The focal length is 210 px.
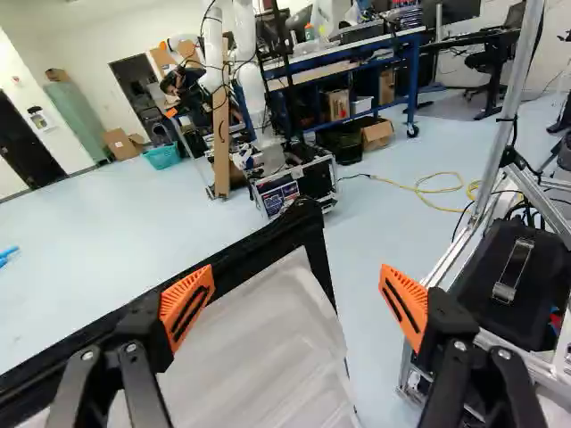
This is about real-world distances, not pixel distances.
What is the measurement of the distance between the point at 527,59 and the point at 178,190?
9.999ft

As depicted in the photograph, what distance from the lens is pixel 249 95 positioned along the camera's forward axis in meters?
1.182

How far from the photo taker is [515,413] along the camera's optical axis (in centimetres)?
7.5

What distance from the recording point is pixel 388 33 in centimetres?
185.5

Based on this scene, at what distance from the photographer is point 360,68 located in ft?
6.350

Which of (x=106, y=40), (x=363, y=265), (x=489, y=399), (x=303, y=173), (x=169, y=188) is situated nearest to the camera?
(x=489, y=399)

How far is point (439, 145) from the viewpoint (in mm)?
2135

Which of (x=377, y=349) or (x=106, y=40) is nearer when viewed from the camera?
(x=377, y=349)

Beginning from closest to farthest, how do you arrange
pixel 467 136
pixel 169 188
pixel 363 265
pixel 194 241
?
pixel 363 265 → pixel 194 241 → pixel 467 136 → pixel 169 188

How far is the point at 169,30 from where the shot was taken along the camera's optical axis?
497.2 centimetres

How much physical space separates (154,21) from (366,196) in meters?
6.710

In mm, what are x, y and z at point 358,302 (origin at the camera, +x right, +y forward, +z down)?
(296, 995, 371)

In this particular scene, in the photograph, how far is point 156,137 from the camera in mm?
3940

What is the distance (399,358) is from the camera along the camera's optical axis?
78.0 cm

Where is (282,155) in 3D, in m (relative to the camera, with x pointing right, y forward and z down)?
(-0.083, 1.426, -0.456)

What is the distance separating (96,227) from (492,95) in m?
4.802

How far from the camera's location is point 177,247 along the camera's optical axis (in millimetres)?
1699

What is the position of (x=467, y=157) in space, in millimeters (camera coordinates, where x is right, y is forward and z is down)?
(1521, 1848, -583)

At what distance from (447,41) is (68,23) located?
735.9 cm

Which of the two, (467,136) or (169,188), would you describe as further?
(169,188)

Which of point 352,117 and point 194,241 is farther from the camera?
point 352,117

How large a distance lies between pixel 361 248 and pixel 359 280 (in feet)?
0.769

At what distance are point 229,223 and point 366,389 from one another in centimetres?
147.7
